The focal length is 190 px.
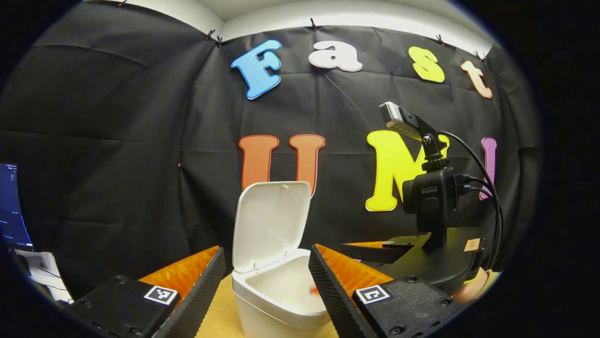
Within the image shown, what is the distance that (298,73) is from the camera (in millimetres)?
686

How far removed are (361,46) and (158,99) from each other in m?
0.91

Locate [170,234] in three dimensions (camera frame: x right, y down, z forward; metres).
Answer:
(-0.500, 0.298, 0.560)

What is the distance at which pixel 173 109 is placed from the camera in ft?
1.95

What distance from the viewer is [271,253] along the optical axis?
32.2cm

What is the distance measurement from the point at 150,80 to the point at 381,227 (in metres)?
1.05

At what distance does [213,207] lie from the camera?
2.010 feet

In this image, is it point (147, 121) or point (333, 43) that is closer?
point (147, 121)

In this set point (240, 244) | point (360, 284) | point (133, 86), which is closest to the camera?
point (360, 284)

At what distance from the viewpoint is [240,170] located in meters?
0.62

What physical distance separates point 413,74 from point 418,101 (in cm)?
16.1

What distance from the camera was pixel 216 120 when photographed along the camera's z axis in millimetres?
656

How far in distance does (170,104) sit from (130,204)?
0.48m

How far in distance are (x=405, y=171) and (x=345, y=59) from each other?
56.0 cm

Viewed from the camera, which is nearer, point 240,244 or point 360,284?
point 360,284

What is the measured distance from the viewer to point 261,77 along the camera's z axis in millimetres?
700

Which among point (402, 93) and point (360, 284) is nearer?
point (360, 284)

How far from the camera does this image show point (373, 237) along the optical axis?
1.825ft

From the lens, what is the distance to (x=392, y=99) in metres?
0.60

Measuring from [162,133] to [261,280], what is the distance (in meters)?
0.66

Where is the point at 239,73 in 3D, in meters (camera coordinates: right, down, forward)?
(-0.263, -0.514, 0.732)

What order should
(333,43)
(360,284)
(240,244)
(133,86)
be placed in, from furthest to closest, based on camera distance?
(333,43) > (133,86) > (240,244) > (360,284)

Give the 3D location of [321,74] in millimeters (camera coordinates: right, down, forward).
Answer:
(103, -434, 671)
